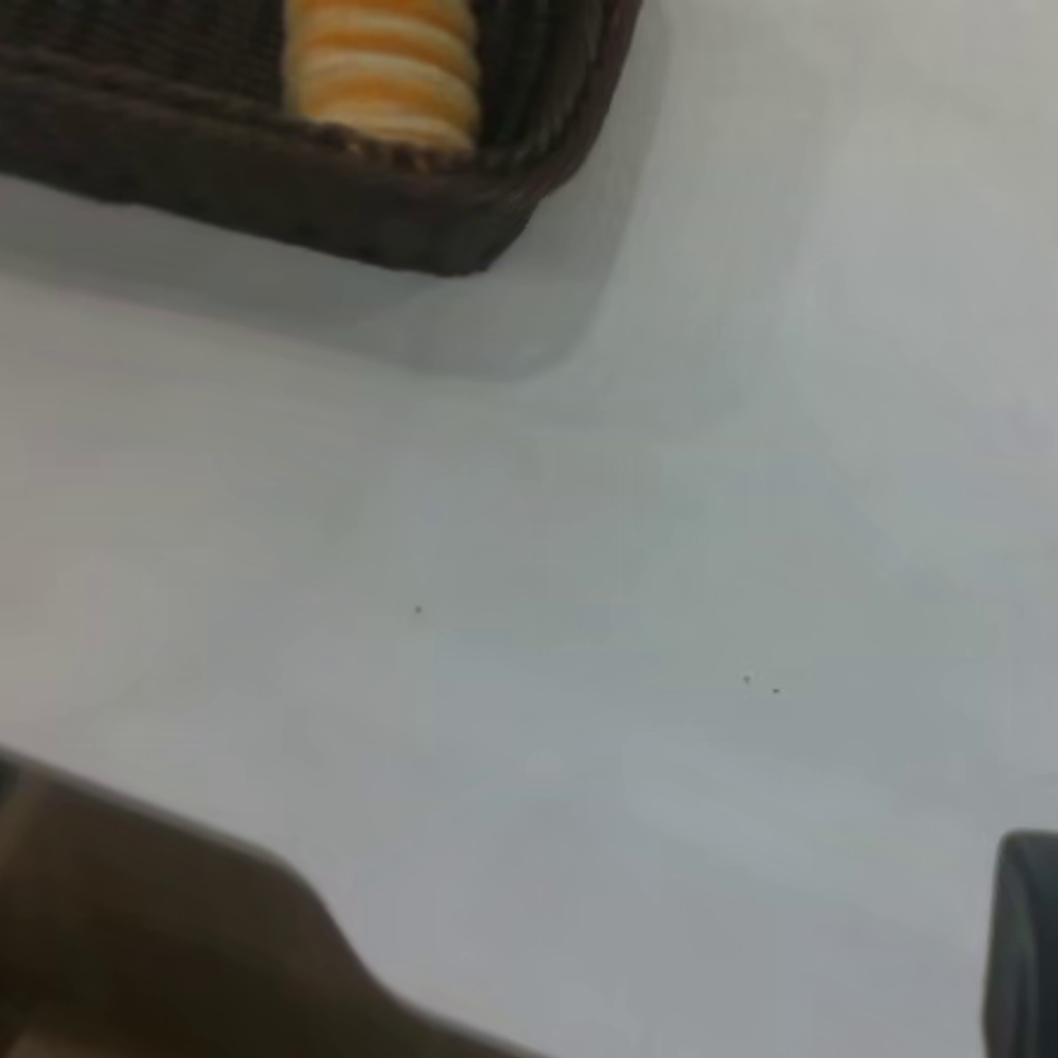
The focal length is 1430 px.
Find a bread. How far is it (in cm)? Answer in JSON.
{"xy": [383, 67], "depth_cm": 46.1}
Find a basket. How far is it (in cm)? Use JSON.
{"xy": [190, 140], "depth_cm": 41.2}
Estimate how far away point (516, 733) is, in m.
0.43
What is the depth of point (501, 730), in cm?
43.2
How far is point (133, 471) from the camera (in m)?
0.46
